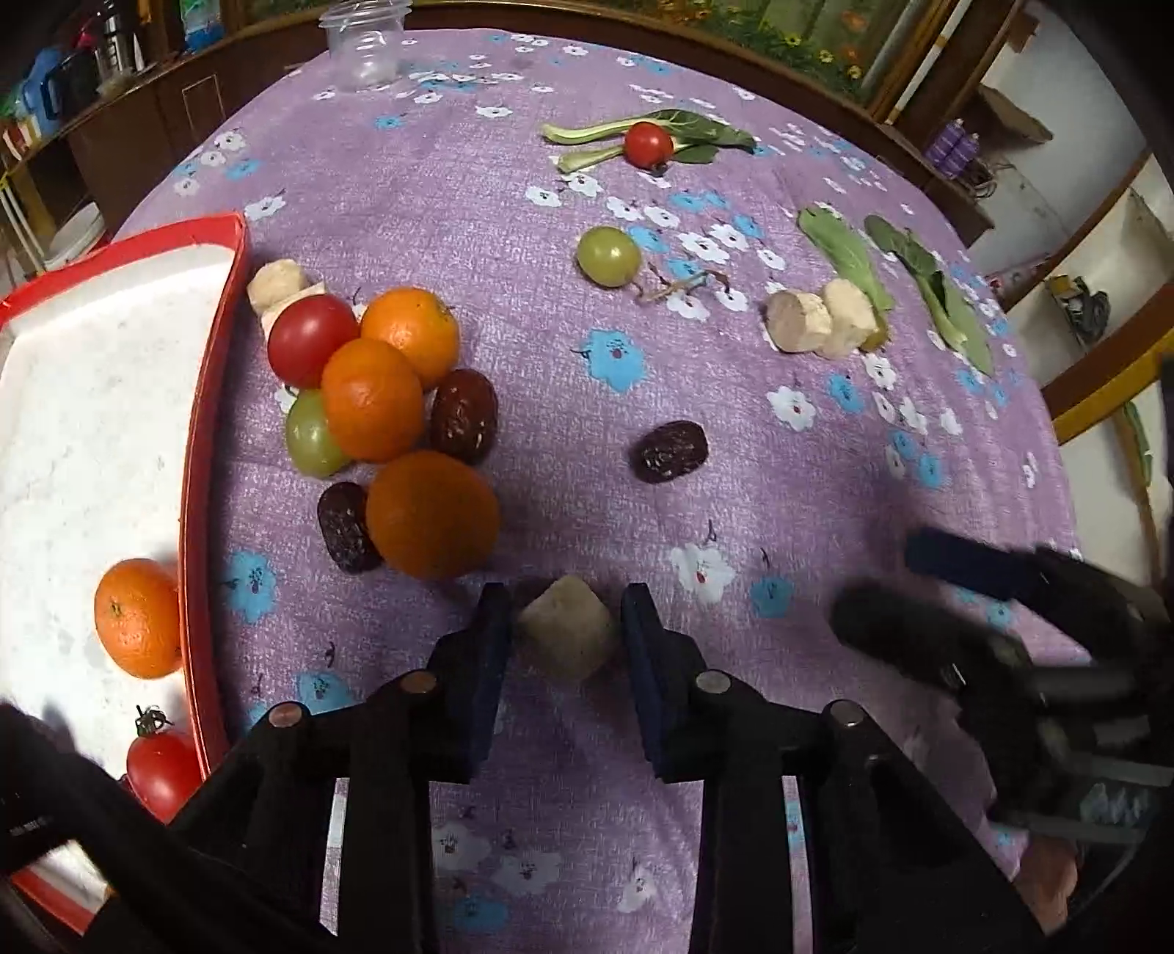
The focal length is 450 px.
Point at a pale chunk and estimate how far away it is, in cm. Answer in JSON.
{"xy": [566, 637], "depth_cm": 10.7}
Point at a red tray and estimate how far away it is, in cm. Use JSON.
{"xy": [207, 411], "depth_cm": 11.2}
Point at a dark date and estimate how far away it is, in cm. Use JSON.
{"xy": [347, 525], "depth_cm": 11.6}
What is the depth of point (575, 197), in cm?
21.1
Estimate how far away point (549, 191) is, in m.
0.209
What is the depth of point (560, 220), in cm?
20.1
